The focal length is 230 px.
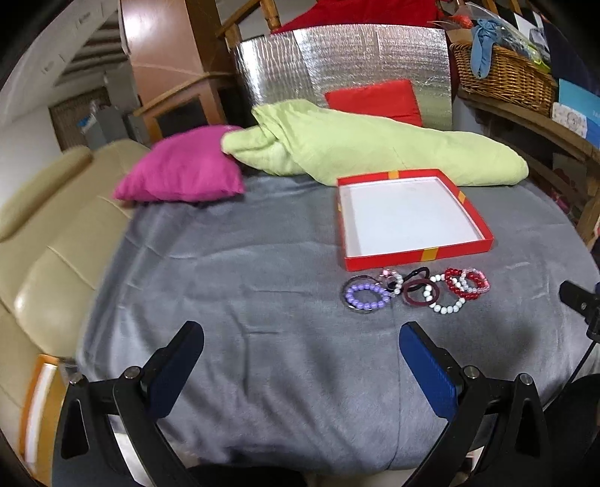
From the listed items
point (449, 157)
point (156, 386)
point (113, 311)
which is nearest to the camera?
point (156, 386)

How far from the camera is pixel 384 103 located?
2.596 feet

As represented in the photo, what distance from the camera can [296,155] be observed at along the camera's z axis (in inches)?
20.02

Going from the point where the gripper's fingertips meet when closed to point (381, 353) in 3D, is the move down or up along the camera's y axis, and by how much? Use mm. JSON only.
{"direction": "down", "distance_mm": 82}

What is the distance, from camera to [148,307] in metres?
0.391

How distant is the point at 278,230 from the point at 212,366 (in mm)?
292

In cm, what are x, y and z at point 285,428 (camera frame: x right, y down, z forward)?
(-1.6, 20.1, 21.5)

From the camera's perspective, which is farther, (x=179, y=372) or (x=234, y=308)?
(x=234, y=308)

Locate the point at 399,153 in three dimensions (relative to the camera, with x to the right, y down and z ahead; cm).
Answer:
(24.1, -25.0, 47.9)

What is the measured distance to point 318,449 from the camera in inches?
7.51

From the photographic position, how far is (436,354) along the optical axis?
7.5 centimetres

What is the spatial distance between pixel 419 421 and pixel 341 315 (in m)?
0.176

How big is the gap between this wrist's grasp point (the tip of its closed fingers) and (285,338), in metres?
0.180

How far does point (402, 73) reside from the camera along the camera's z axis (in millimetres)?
719

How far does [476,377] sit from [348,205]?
1.495ft

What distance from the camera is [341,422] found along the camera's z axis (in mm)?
207

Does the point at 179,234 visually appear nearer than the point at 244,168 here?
Yes

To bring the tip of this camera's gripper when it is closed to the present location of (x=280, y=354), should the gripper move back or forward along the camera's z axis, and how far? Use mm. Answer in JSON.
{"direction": "forward", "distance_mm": 150}

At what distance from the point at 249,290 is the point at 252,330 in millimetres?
77

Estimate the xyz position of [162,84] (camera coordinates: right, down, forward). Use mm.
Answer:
(-610, -770, 669)

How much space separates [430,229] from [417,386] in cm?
27.7

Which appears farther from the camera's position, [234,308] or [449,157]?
[449,157]

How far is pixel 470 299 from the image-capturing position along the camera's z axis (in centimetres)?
25.9

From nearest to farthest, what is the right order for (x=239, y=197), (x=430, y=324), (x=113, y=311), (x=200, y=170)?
(x=430, y=324), (x=113, y=311), (x=200, y=170), (x=239, y=197)

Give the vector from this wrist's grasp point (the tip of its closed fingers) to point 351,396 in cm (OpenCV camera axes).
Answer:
(6.0, 12.5, 9.4)

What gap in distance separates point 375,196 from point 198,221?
0.469 meters

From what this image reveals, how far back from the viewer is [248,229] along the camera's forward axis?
20.00 inches
